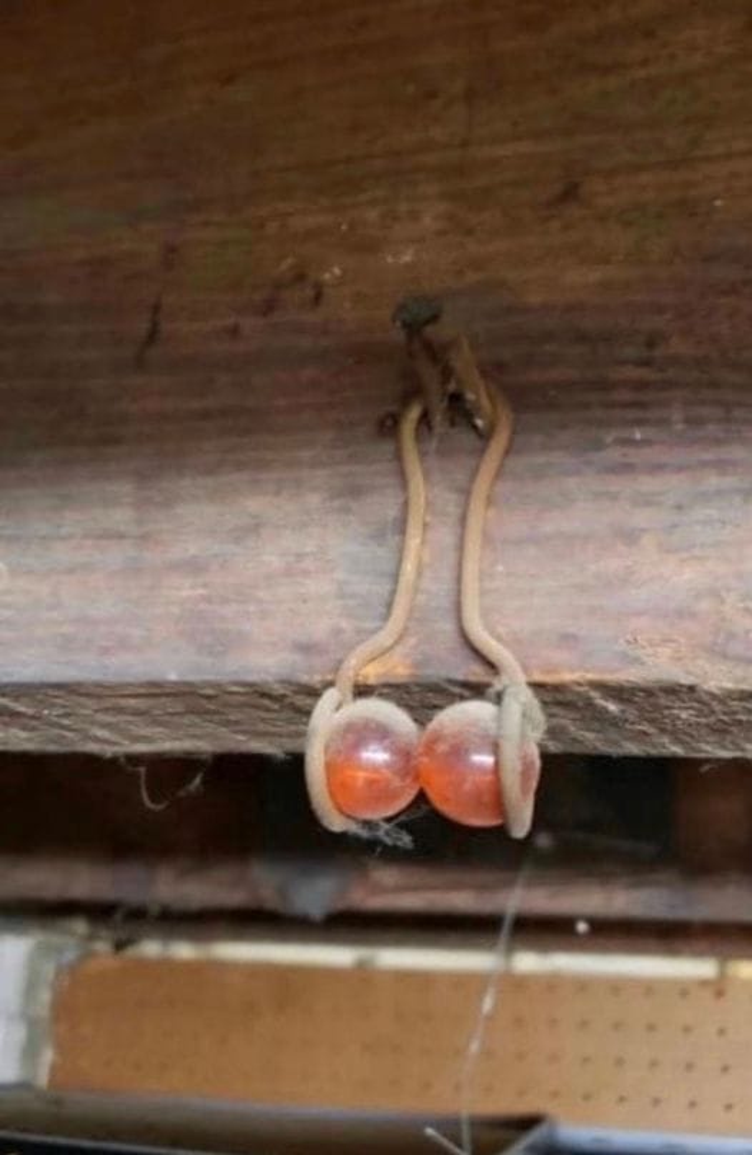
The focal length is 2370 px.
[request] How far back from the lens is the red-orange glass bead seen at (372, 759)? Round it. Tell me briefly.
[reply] 35 cm or so.
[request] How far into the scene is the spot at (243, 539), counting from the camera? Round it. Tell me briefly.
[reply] 39 cm.
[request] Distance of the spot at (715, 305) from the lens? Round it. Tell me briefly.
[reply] Approximately 37 cm.
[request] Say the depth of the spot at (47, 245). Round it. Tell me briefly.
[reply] 42 cm or so.
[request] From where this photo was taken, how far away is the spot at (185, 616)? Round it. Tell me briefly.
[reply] Approximately 38 cm.
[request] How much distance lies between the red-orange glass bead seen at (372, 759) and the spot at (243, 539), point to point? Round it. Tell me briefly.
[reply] Roughly 5 cm.
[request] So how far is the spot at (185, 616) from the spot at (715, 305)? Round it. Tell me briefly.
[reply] My estimate is 10 cm.
